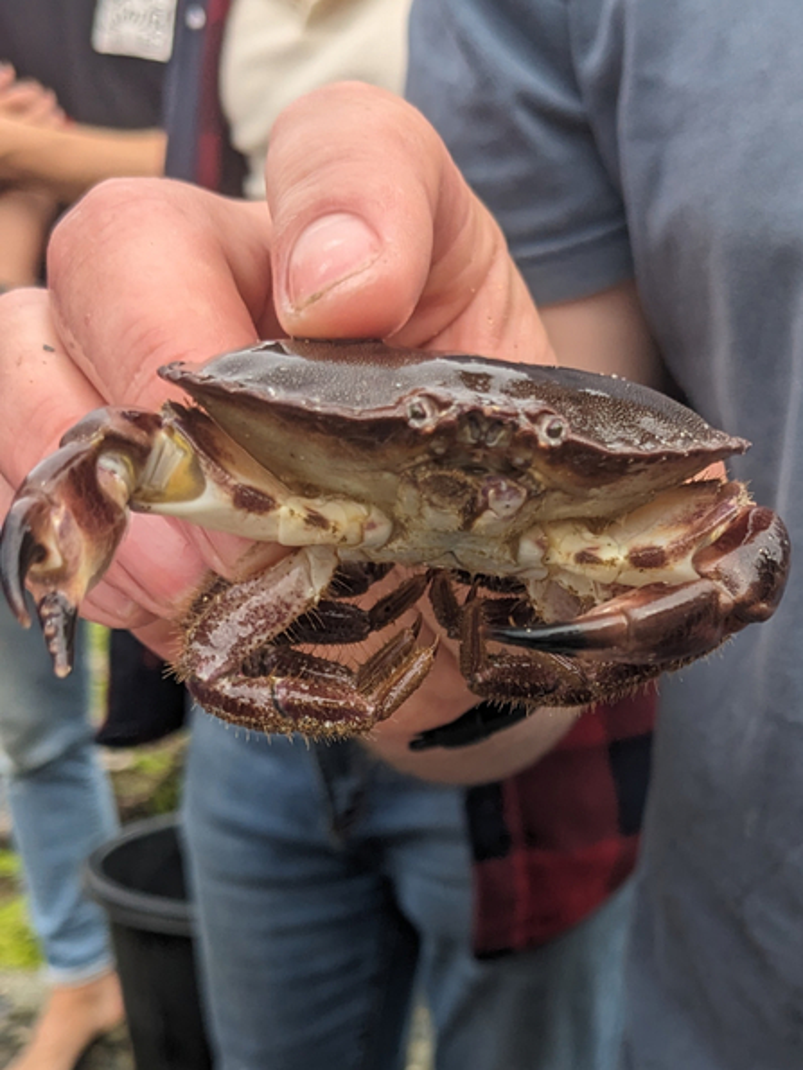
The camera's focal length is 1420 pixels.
Which has more distance from the camera: the black plastic bucket near x=153, y=943 or the spot at x=613, y=342?
Answer:
That's the black plastic bucket near x=153, y=943.
whats closer to the camera the spot at x=451, y=546 or the spot at x=345, y=789
Answer:
the spot at x=451, y=546
Report the depth value at the spot at x=33, y=126. Give it in meters.
Answer:
Depth: 1.373 meters.
How far are the black plastic bucket near x=153, y=943 and the spot at x=345, y=789 from each other in meters?
Answer:
Best guess: 0.416 meters.
